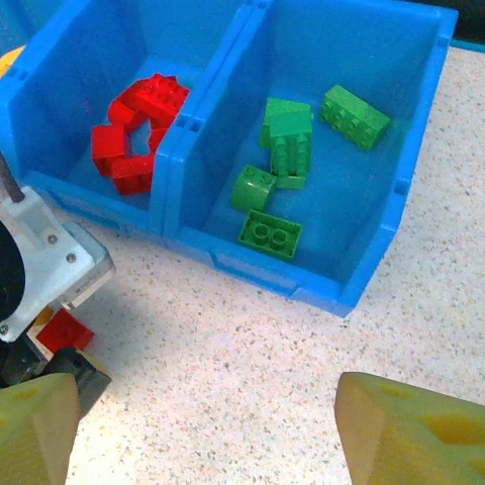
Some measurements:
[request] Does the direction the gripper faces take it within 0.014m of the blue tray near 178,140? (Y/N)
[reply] N
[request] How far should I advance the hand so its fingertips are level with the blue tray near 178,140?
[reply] Approximately 21.1cm
